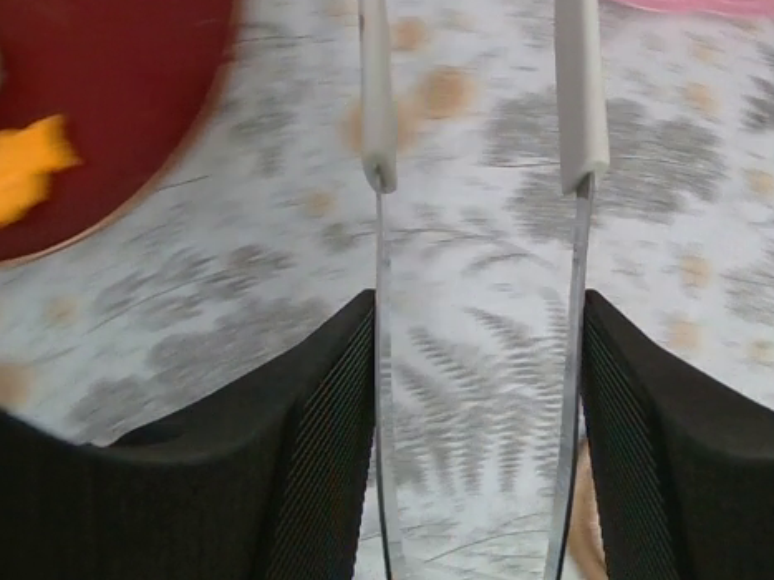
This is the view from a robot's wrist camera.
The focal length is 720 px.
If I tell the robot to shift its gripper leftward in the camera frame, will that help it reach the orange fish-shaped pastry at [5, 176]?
Yes.
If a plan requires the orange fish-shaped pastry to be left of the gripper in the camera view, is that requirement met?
Yes.
